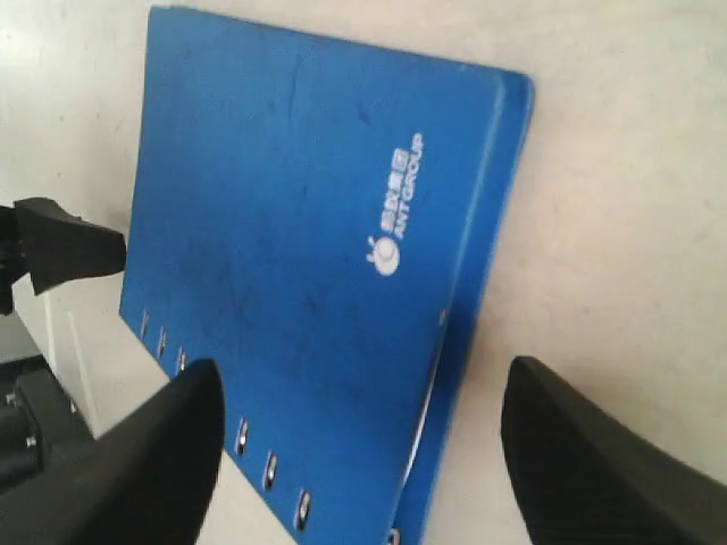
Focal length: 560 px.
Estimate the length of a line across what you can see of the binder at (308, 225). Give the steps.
Actual size ≈ 15.2 cm
Endpoints: (257, 490), (345, 41)
Size in the image = √((345 - 257)² + (490 - 41)²) = 458 px
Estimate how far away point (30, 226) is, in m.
0.285
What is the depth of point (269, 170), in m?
0.185
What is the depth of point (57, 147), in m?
0.427
